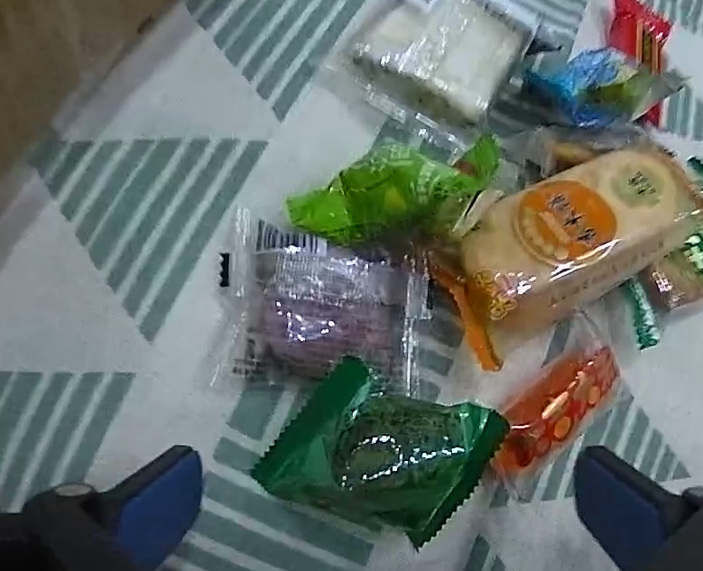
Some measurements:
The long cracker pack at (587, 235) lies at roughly one hundred eighty-seven millimetres from the camera.
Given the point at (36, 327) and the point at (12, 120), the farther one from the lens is the point at (36, 327).
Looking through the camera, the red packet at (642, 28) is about two hundred fifty-five millimetres away.
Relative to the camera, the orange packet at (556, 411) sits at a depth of one hundred eighty millimetres.
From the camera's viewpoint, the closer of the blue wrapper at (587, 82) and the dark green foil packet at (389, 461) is the dark green foil packet.
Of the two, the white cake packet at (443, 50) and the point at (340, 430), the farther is the white cake packet at (443, 50).
